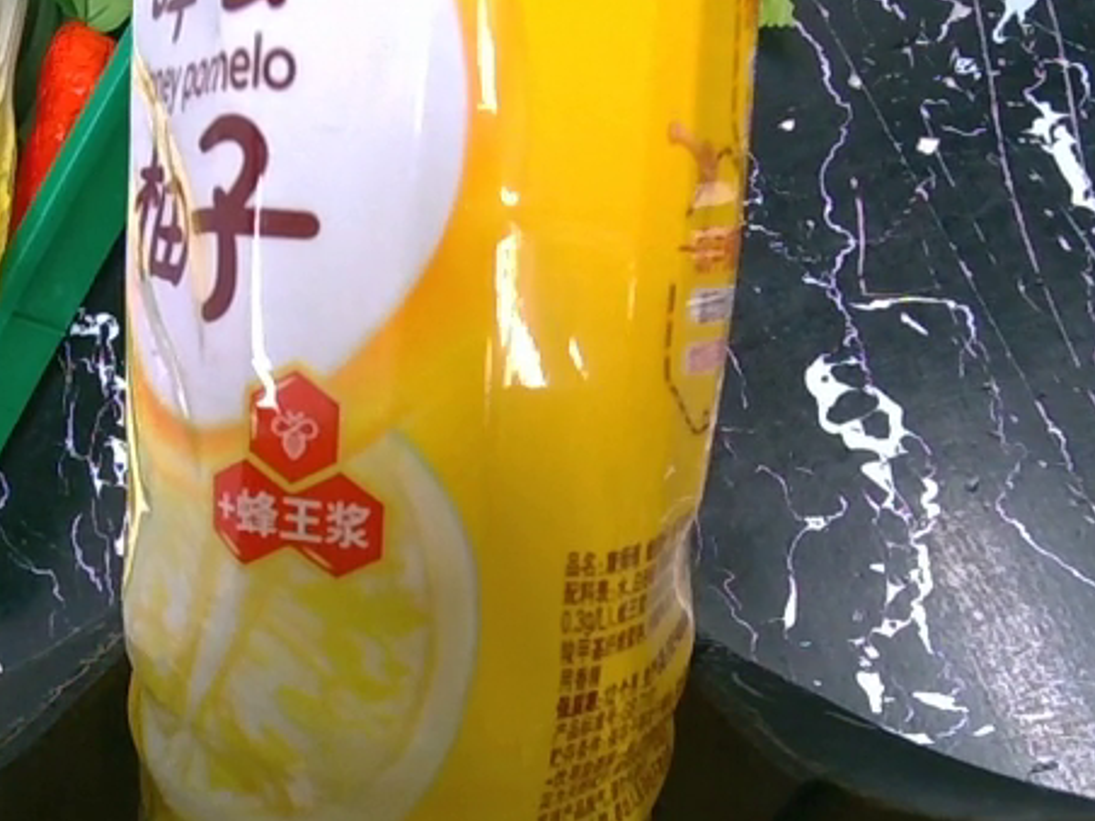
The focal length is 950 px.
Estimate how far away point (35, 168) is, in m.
0.435
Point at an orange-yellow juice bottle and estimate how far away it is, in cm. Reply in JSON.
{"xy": [439, 124], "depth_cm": 6.8}
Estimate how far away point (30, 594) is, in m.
0.481
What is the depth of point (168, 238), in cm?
7.7
